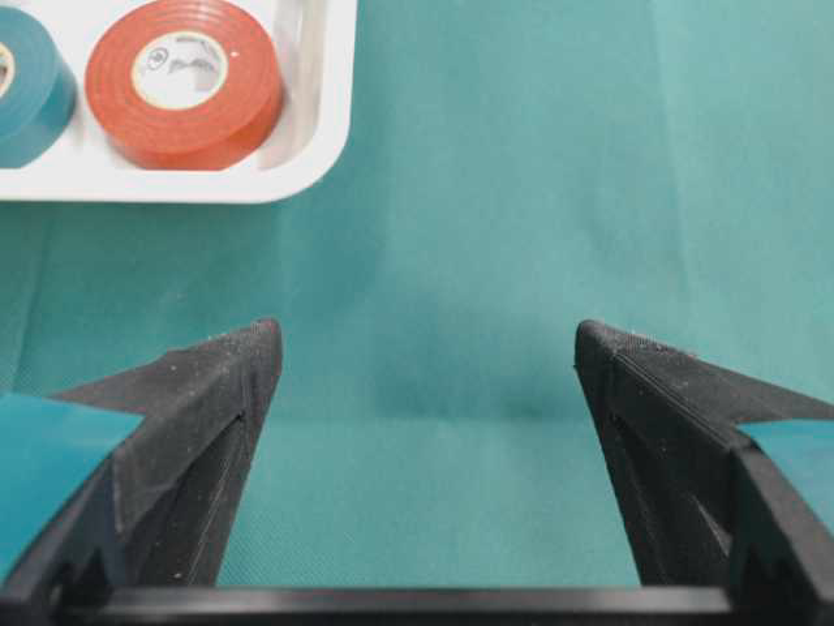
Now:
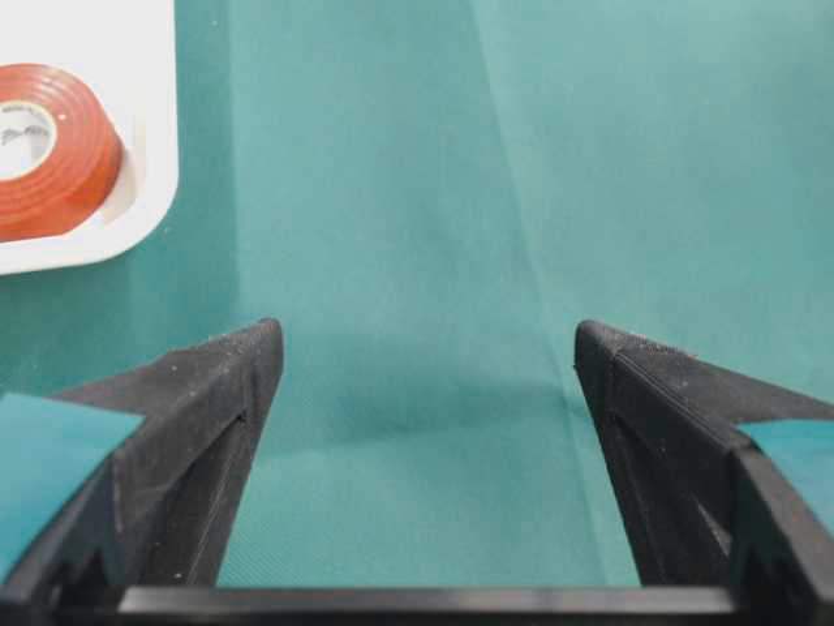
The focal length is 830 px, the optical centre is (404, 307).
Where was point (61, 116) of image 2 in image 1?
[233, 53]
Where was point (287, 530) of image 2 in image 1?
[410, 495]
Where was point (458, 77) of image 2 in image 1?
[628, 65]
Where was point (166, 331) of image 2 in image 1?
[310, 281]
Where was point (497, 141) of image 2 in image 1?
[661, 136]
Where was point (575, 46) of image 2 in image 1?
[752, 48]
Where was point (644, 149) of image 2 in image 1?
[814, 164]
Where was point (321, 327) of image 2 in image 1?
[463, 299]
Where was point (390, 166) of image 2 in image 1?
[549, 146]
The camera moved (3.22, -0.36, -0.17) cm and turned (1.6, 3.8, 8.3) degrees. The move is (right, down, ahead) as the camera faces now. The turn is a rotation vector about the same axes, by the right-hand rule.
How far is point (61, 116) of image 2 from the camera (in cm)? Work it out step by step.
In image 1: (233, 53)
Lens distortion: small
Without the rotation = (233, 53) rotated by (-1.6, -3.8, -8.3) degrees = (143, 105)
Disparity in x = 143 − 61 = 82 px
Pixels from centre = 143 − 404 = -261 px
Depth = (focal length × move right − pixels from centre × move ahead) / disparity = (830 × 3.22 − (-261) × (-0.17)) / 82 = (2672.6 − 44.37) / 82 = 2628.23 / 82 = 32.1 cm
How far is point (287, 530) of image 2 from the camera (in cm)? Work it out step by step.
In image 1: (410, 495)
Lens distortion: small
Without the rotation = (410, 495) rotated by (-1.6, -3.8, -8.3) degrees = (384, 521)
Disparity in x = 384 − 287 = 97 px
Pixels from centre = 384 − 404 = -20 px
Depth = (focal length × move right − pixels from centre × move ahead) / disparity = (830 × 3.22 − (-20) × (-0.17)) / 97 = (2672.6 − 3.4) / 97 = 2669.2 / 97 = 27.5 cm
